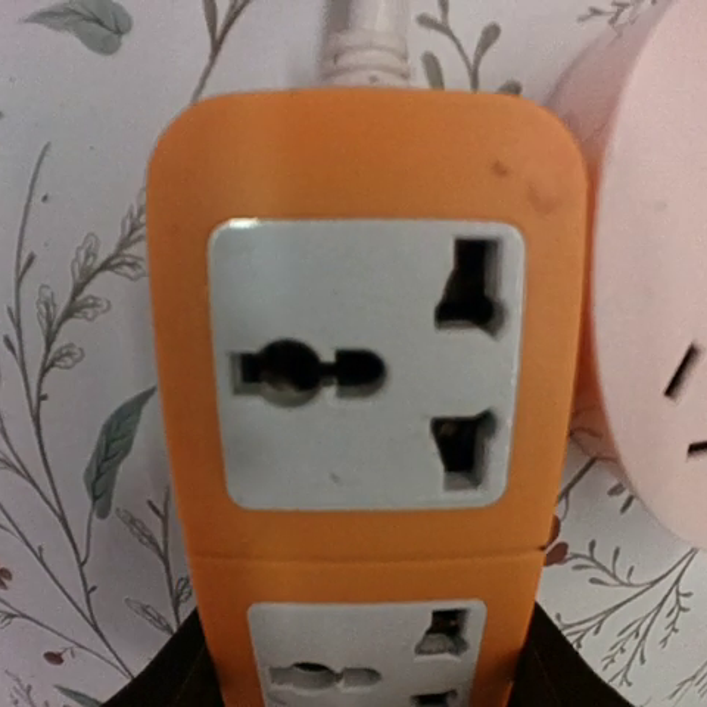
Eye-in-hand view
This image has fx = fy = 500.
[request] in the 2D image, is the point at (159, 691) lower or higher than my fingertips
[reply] lower
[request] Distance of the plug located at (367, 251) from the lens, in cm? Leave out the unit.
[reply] 5.1
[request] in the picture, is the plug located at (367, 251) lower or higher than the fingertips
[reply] higher
